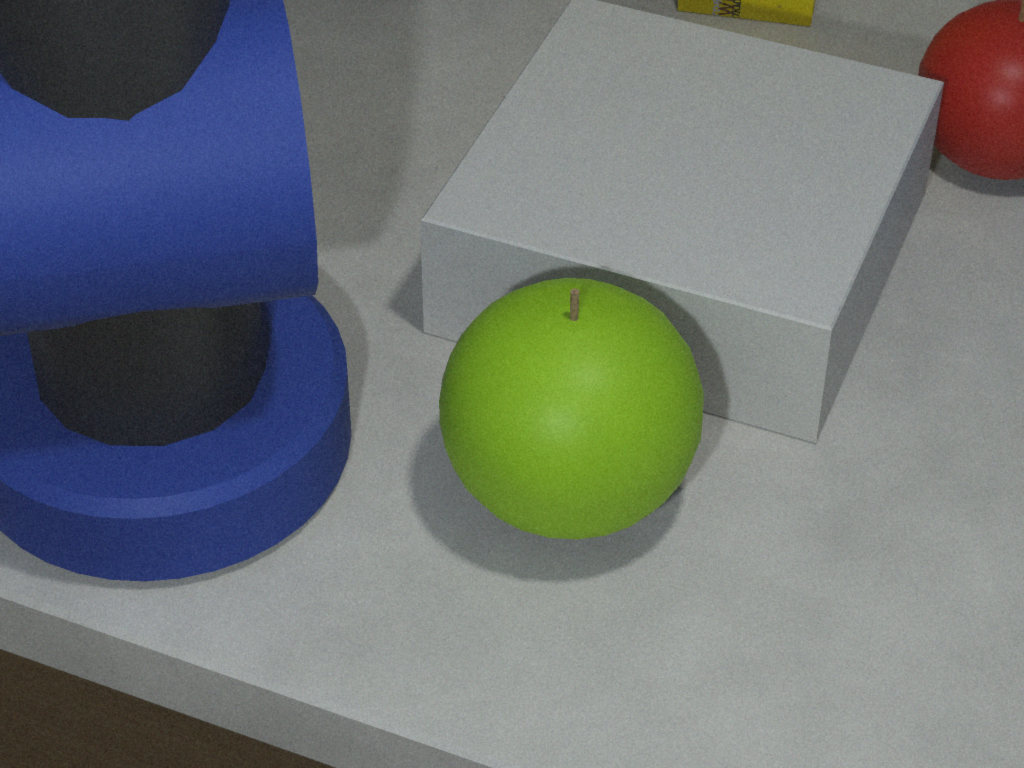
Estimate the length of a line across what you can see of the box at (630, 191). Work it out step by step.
Physical size ~ 14.5 cm
Endpoints: (471, 146), (892, 266)
Apparent size = sqrt((892 - 471)**2 + (266 - 146)**2) = 438 px
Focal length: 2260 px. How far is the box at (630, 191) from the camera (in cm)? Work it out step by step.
Depth = focal length * physical size / apparent size = 2260 * 14.5 / 438 = 74.8 cm
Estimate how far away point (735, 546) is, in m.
0.67
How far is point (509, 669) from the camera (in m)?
0.64
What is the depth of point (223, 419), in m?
0.66
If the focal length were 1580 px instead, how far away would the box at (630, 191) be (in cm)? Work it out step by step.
Depth = focal length * physical size / apparent size = 1580 * 14.5 / 438 = 52.3 cm
